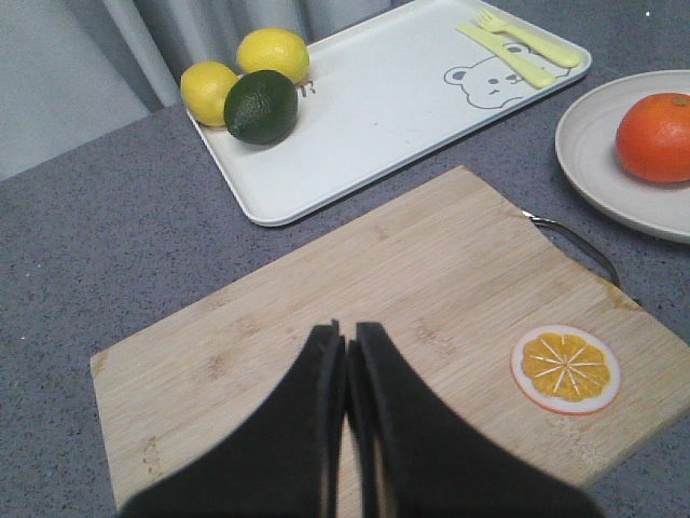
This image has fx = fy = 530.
Which is farther out, the surface at x=385, y=249 or the surface at x=451, y=153?
A) the surface at x=451, y=153 B) the surface at x=385, y=249
=> A
Tell me the distance from the camera to the surface at x=652, y=328.
A) 0.15 m B) 0.32 m C) 0.70 m
=> B
Looking at this photo, what's the depth of the surface at x=438, y=31?
A) 0.30 m B) 0.64 m C) 0.14 m D) 0.07 m
=> B
What is the distance between the camera and the surface at x=453, y=85?
A) 2.92 m B) 1.68 m C) 0.97 m D) 0.56 m
=> D
